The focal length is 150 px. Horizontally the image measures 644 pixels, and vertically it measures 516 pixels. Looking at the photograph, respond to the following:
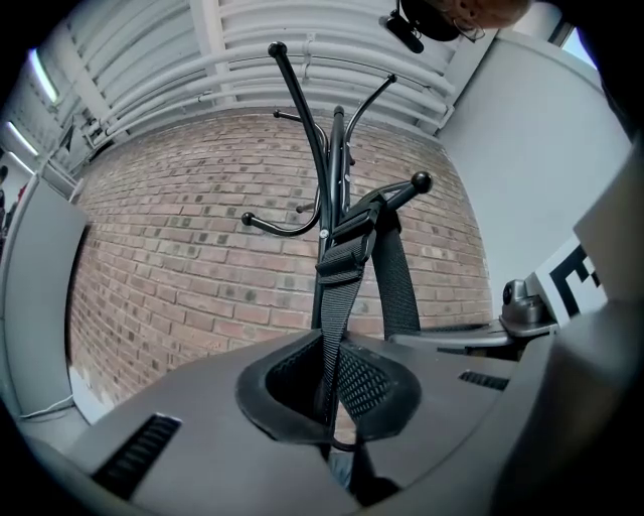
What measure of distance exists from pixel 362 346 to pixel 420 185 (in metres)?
0.142

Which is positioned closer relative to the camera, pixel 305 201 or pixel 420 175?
pixel 420 175

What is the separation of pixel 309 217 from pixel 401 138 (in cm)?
96.6

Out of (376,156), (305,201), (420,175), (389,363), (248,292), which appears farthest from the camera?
(376,156)

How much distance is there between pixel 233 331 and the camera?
0.413 meters

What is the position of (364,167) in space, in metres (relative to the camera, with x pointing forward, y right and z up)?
(0.677, 0.216, 0.439)

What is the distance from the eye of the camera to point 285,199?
0.571 metres

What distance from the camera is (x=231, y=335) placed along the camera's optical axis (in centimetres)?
40.8

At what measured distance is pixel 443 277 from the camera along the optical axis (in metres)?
0.542

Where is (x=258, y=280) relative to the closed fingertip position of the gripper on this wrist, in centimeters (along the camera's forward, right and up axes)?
(35.8, -21.3, -2.6)

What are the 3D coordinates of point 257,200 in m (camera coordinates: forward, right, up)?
(0.558, -0.255, 0.224)

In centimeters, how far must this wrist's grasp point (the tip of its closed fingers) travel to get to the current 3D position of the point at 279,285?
39.0

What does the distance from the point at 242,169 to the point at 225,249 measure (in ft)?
1.295

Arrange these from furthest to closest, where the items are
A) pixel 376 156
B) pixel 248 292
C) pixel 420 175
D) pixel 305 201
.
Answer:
pixel 376 156 → pixel 305 201 → pixel 248 292 → pixel 420 175

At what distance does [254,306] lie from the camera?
1.452 ft

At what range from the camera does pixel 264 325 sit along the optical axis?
1.411 ft

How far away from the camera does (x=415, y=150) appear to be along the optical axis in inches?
31.89

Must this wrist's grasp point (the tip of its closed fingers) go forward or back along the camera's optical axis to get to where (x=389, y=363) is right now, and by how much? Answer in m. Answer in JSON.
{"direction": "back", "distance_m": 0.046}

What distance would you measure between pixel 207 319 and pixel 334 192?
1.761ft

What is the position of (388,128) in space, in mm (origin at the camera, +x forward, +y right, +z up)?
(868, 498, 942)

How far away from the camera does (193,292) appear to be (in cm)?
42.9

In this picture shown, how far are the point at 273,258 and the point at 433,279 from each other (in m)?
0.624

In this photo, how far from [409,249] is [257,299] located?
59.1 centimetres

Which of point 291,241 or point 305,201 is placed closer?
point 291,241

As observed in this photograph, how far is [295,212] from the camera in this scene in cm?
55.6

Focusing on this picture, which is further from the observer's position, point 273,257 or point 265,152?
point 265,152

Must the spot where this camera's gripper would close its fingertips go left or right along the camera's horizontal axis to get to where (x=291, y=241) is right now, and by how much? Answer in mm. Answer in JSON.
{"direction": "left", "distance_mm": 112}
